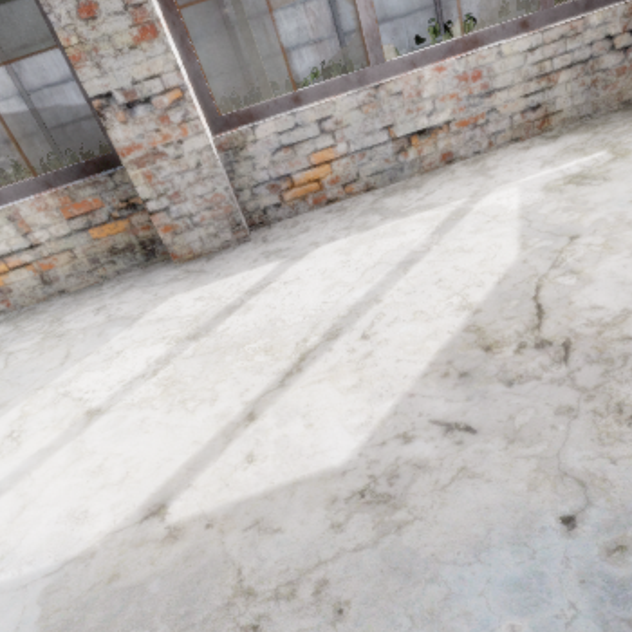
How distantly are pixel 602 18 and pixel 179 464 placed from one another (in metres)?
4.32

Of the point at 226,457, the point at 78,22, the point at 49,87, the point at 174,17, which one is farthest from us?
the point at 49,87

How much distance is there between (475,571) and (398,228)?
8.99 feet

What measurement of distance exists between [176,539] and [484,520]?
1.13 meters

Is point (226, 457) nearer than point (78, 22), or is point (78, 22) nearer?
point (226, 457)

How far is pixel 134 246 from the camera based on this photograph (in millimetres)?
4757

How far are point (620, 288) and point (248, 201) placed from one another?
2.93 meters

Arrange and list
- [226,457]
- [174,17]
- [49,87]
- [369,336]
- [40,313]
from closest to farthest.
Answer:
[226,457]
[369,336]
[174,17]
[40,313]
[49,87]

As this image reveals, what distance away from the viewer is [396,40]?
18191mm

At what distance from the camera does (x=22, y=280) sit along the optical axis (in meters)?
4.77

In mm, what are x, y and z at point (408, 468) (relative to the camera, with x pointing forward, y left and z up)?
(2021, -343, -560)

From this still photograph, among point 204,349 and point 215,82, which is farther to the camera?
point 215,82

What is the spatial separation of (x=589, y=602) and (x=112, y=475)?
79.0 inches

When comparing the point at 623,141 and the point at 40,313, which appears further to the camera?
the point at 40,313

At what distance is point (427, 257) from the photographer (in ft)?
11.4

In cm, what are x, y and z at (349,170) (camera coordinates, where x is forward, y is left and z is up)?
(469, -29, 107)

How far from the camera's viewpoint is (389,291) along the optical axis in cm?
324

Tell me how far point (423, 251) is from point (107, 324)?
214 centimetres

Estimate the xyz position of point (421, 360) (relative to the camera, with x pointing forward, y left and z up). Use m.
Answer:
(2.58, -0.49, -0.21)

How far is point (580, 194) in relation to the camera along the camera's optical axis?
357cm

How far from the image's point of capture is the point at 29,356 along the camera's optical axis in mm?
3996

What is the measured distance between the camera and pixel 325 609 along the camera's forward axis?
5.33ft

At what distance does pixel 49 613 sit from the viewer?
6.50ft
